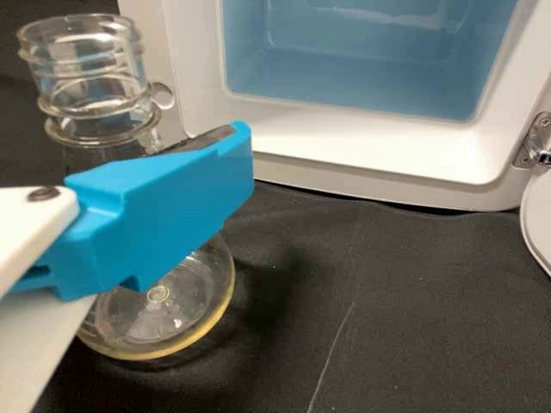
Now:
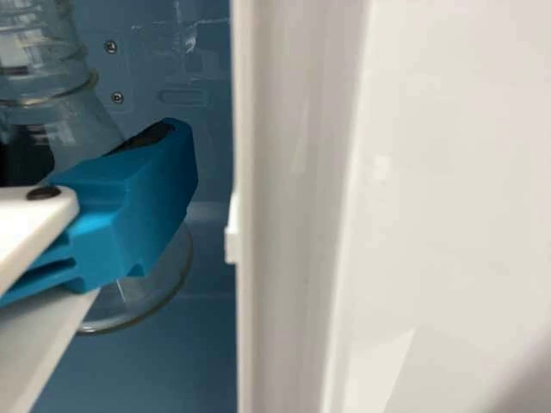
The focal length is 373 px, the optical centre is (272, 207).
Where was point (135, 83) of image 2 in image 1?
out of view
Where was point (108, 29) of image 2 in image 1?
out of view
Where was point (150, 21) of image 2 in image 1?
out of view
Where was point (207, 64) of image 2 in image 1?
out of view
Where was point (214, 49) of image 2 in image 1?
out of view
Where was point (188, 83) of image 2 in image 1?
out of view
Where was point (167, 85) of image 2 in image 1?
out of view
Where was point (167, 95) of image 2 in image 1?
out of view
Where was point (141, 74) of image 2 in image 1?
out of view
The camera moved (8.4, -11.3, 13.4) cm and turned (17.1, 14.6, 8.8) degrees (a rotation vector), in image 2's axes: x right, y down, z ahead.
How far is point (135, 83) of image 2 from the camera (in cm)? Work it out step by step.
Match in image 1: out of view, so can't triangulate
Depth ≈ 24.0 cm
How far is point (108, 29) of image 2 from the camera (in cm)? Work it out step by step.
Match in image 1: out of view, so can't triangulate
Depth ≈ 22.7 cm
